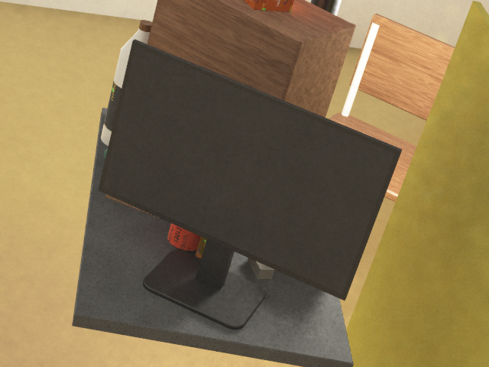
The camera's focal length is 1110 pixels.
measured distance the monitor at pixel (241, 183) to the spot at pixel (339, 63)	0.5m
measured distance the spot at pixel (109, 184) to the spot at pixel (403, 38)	1.9m
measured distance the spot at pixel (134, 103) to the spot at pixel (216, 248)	0.3m
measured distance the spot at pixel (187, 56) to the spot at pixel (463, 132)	0.7m
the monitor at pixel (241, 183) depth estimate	2.1m
